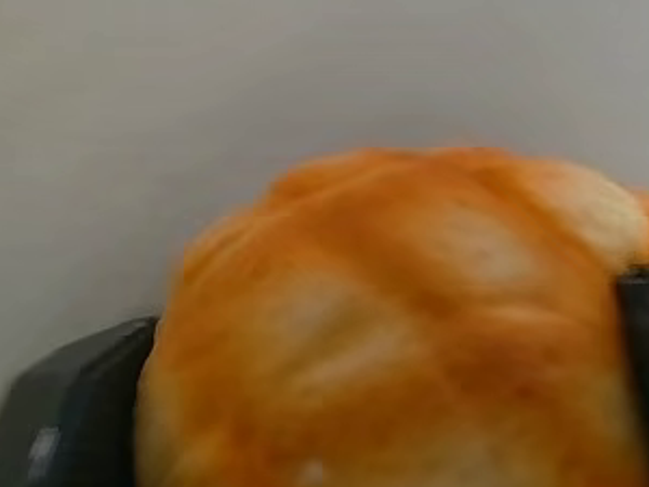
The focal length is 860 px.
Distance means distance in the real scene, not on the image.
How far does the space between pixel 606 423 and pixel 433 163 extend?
0.033 m

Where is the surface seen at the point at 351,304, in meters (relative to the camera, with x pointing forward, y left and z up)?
(0.080, -0.003, -0.006)

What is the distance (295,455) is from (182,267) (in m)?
0.030

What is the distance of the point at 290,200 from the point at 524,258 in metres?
0.026

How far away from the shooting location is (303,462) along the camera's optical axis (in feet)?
0.237

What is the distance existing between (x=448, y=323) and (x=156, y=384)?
0.098 ft

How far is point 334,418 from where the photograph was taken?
0.240ft

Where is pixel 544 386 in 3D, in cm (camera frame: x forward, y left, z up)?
(7.5, -1.9, -1.3)

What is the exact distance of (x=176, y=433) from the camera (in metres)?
0.080

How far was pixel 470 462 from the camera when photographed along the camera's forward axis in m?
0.071

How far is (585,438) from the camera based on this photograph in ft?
0.244

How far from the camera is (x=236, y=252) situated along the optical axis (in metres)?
0.090

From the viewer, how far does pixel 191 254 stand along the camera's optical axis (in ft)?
0.311

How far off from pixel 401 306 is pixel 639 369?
0.024 meters

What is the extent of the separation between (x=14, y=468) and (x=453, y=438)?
0.118ft

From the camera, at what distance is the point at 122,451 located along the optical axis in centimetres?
8.1

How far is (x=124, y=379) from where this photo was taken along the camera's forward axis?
0.085 m

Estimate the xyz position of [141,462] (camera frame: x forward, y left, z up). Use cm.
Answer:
(8.1, 1.8, -2.1)
